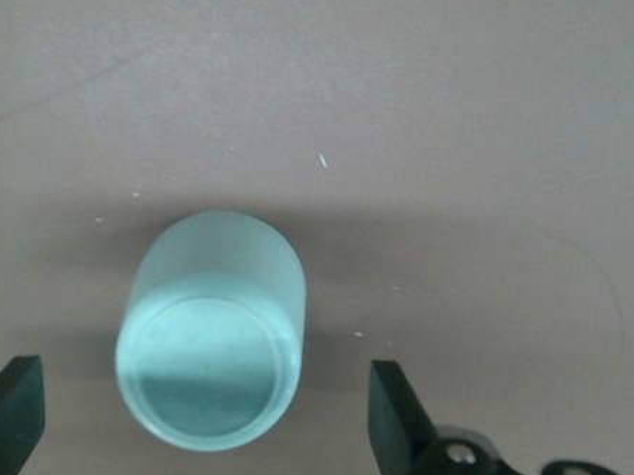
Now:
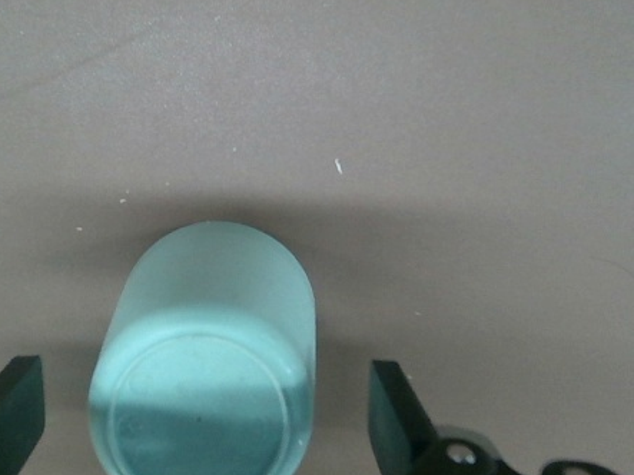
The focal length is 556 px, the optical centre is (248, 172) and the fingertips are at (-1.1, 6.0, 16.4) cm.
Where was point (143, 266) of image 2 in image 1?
[156, 250]
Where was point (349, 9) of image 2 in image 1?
[330, 23]
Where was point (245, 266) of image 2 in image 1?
[244, 244]
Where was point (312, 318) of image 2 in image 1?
[302, 294]
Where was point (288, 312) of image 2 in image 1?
[281, 283]
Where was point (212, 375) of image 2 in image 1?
[217, 330]
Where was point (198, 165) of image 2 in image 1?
[201, 162]
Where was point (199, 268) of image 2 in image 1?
[205, 245]
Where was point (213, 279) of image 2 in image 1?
[217, 254]
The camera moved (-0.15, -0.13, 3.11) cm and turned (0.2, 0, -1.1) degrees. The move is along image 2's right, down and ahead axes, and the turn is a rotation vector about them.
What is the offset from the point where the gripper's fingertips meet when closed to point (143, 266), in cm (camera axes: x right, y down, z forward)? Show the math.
Match in image 1: (156, 250)
Lens distortion: small
With the camera's turn undone = (156, 250) rotated by (-0.2, 0, 1.1) degrees = (154, 250)
Parallax in y = 250 − 266 = -16 px
Pixels from centre = 250 − 172 = 78 px
Depth = (focal length × move down − pixels from centre × move ahead) ÷ parallax = (556 × (-0.13) − 78 × 3.11) ÷ (-16) = (-72.28 − 242.58) ÷ (-16) = -314.86 ÷ (-16) = 19.7 cm
Right of the camera = (x − centre x) × depth ÷ focal length = (143 − 248) × 19.7 ÷ 556 = -3.7 cm
Down from the camera = (y − centre y) × depth ÷ focal length = (266 − 172) × 19.7 ÷ 556 = 3.3 cm
Offset = (right, down, depth) − fingertips = (-3.7, 3.3, 19.7) − (-1.1, 6.0, 16.4) = (-2.6, -2.7, 3.3) cm
Between the fingers? no
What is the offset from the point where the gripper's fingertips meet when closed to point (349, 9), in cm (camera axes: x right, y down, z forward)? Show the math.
Match in image 1: (330, 23)
Lens distortion: small
With the camera's turn undone = (330, 23) rotated by (-0.2, 0, 1.1) degrees = (333, 27)
Parallax in y = 27 − 9 = 18 px
Pixels from centre = 27 − 172 = -145 px
Depth = (focal length × move down − pixels from centre × move ahead) ÷ parallax = (556 × (-0.13) − (-145) × 3.11) ÷ 18 = (-72.28 − (-450.95)) ÷ 18 = 378.67 ÷ 18 = 21.0 cm
Right of the camera = (x − centre x) × depth ÷ focal length = (349 − 248) × 21.0 ÷ 556 = 3.8 cm
Down from the camera = (y − centre y) × depth ÷ focal length = (9 − 172) × 21.0 ÷ 556 = -6.2 cm
Offset = (right, down, depth) − fingertips = (3.8, -6.2, 21.0) − (-1.1, 6.0, 16.4) = (4.9, -12.2, 4.6) cm
Between the fingers? no
